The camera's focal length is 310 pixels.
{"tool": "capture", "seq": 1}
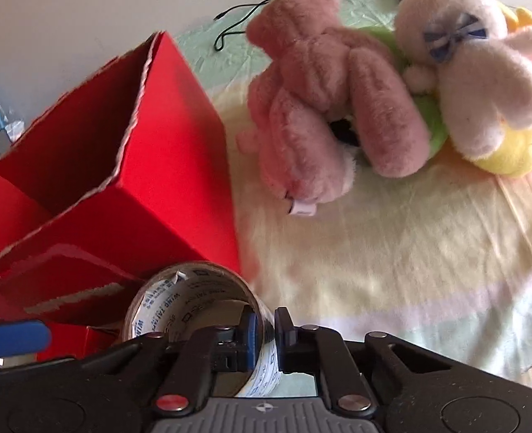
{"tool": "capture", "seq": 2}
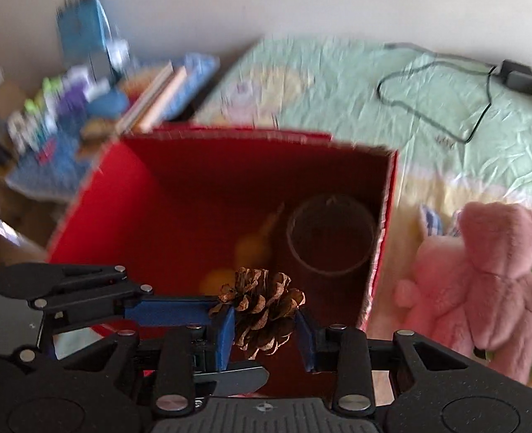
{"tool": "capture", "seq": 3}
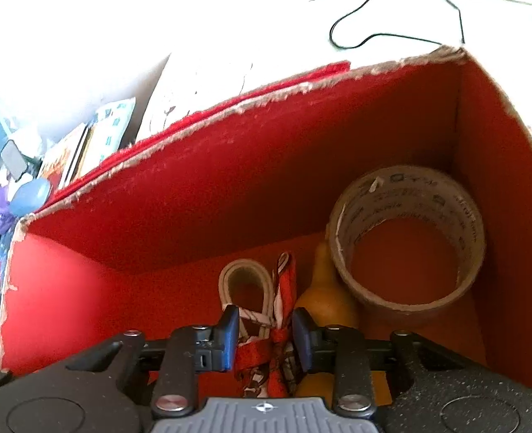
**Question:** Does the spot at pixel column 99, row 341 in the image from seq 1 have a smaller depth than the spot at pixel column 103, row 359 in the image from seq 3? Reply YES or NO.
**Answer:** NO.

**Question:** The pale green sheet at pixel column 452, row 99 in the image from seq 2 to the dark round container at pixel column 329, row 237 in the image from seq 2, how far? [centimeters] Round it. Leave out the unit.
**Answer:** 30

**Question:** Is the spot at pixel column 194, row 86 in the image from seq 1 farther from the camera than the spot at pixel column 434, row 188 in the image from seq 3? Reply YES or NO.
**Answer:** YES.

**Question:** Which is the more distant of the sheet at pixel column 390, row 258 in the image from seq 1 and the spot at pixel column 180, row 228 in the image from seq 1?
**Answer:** sheet at pixel column 390, row 258 in the image from seq 1

